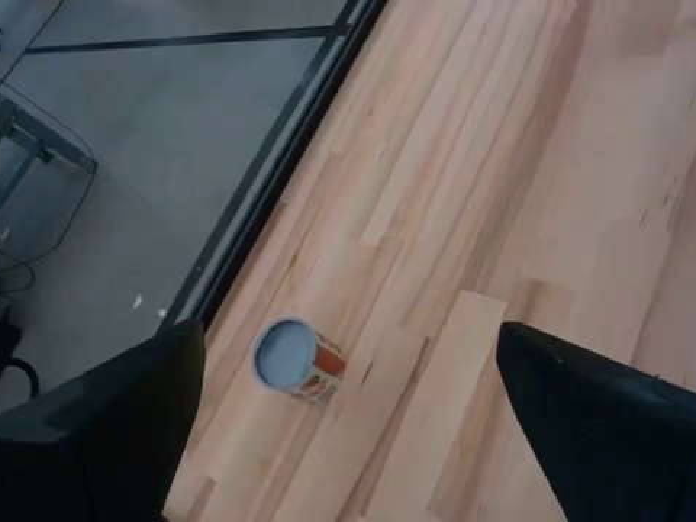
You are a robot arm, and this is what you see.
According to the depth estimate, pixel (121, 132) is 2.7 m from the camera.
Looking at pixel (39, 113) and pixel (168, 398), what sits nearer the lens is pixel (168, 398).
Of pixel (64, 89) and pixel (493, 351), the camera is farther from pixel (64, 89).
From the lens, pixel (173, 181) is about 2.3 m away.
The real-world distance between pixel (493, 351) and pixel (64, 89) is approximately 4.0 m.
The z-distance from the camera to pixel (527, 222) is 0.4 m.
